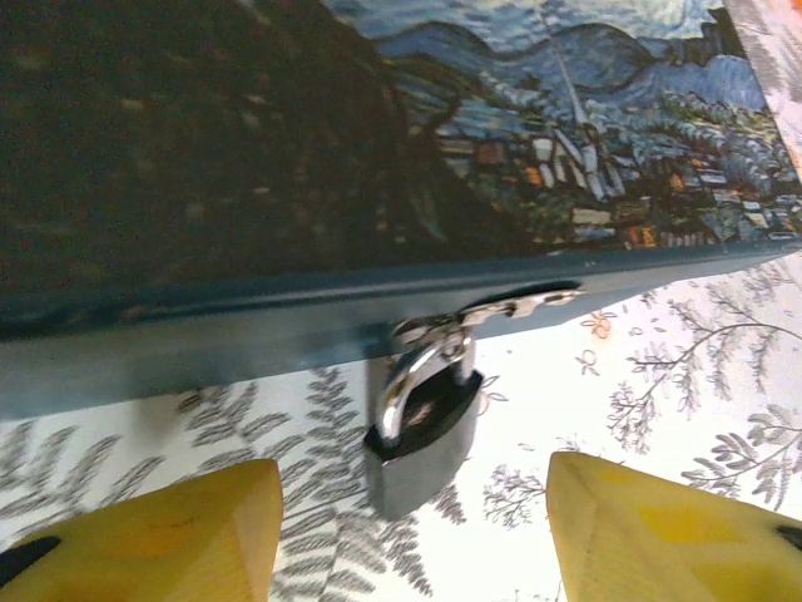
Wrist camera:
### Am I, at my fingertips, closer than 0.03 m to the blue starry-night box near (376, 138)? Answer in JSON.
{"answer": false}

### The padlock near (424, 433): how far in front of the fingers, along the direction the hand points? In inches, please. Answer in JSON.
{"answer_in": 0.4}

